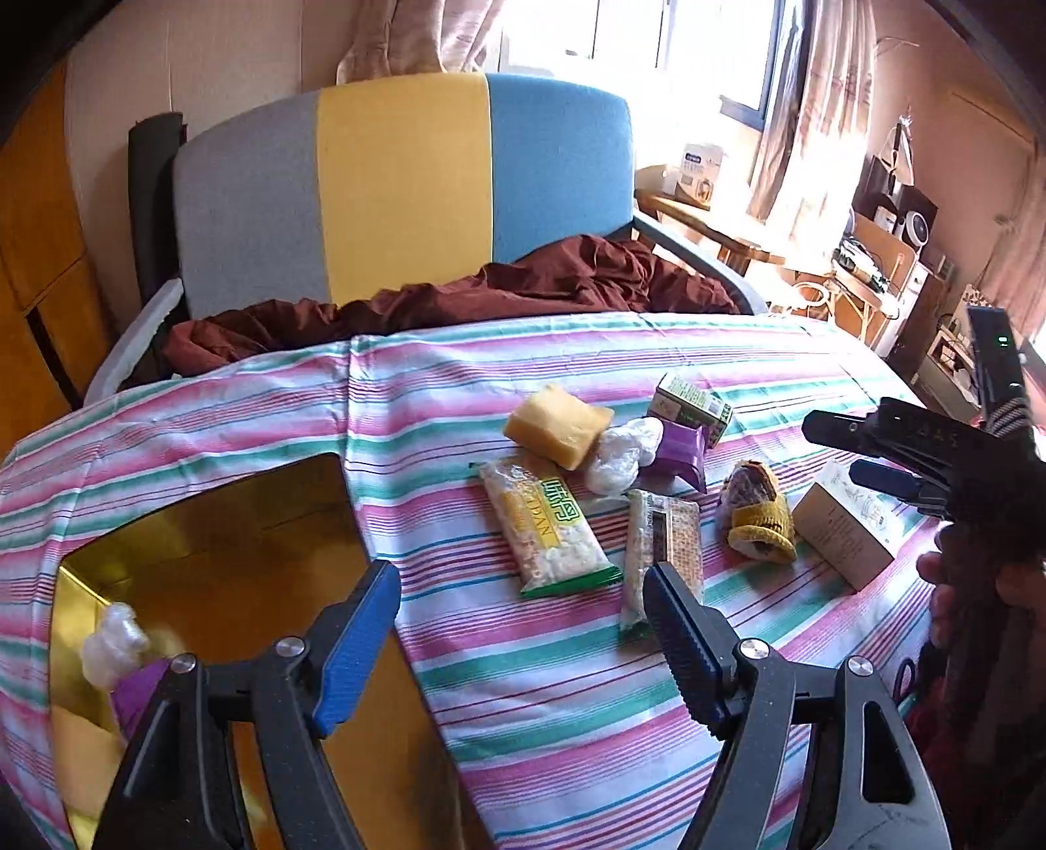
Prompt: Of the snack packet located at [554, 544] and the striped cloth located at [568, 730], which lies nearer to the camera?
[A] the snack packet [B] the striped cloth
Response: B

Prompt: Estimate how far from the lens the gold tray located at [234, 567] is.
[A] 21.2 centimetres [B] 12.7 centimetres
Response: A

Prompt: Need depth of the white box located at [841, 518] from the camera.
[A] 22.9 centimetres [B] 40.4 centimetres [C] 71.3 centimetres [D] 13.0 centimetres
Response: A

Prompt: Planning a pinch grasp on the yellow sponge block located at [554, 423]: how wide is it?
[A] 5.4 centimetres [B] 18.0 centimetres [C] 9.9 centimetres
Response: A

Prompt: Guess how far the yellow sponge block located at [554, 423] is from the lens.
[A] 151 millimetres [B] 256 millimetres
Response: B

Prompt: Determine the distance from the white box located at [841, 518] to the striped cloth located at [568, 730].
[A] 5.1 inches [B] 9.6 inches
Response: B

